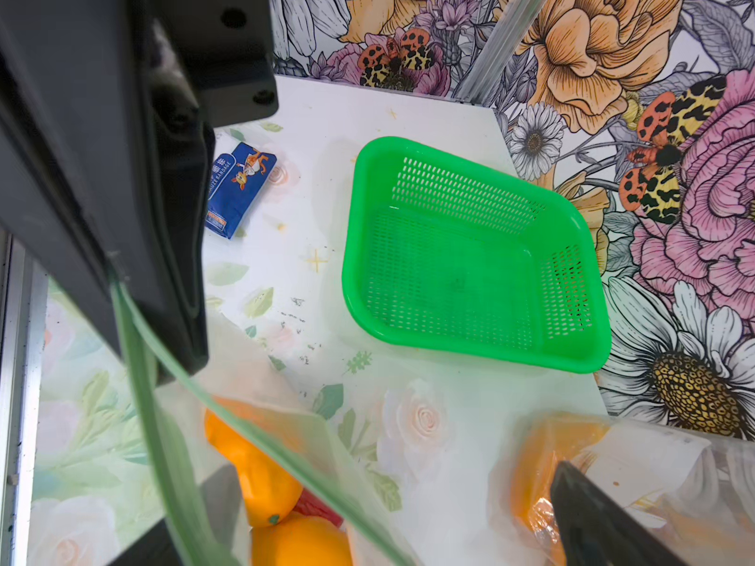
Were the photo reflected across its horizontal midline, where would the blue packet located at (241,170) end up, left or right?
Left
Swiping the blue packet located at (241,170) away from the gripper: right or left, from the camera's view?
Left
